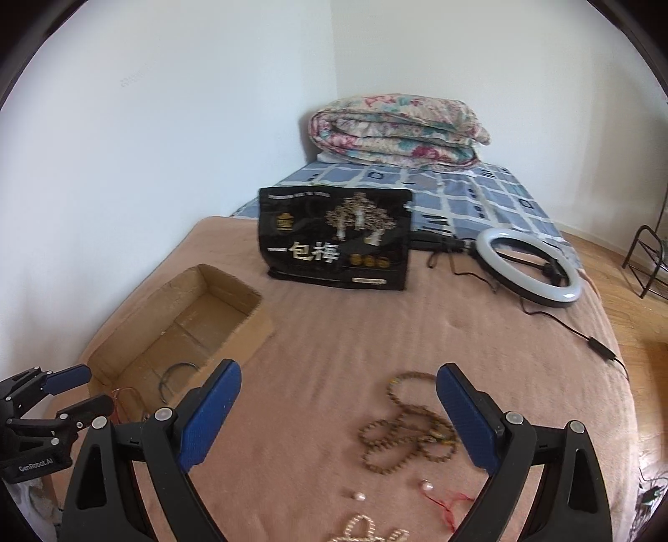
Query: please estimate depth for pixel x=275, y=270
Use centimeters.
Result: 42.5
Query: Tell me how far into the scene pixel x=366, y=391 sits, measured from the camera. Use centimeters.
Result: 26.9
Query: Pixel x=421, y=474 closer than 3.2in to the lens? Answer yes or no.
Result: no
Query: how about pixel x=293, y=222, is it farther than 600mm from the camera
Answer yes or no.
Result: no
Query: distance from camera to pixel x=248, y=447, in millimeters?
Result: 220
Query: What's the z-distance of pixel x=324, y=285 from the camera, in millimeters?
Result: 409
